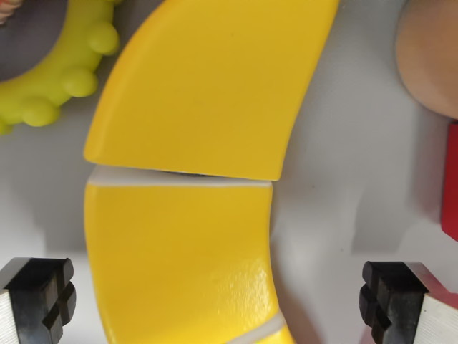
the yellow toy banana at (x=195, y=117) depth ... 72mm
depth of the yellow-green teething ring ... 86mm
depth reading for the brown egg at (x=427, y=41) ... 83mm
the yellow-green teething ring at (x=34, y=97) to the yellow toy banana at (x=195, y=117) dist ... 42mm
